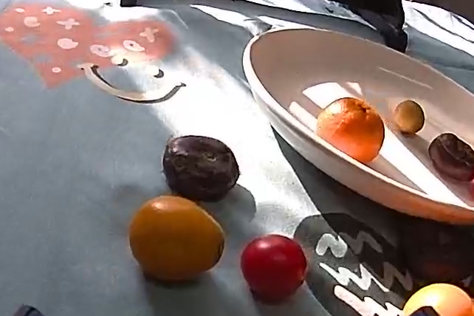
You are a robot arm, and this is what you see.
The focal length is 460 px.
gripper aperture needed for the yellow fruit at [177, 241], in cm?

Roughly 3.8 cm.

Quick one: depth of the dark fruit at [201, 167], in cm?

Maybe 24.6 cm.

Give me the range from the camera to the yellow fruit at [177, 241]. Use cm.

19.3 cm, roughly.

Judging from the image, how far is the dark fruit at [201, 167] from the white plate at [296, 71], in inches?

They're about 7.1 in apart.

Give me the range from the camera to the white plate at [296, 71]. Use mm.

Looks like 385 mm.

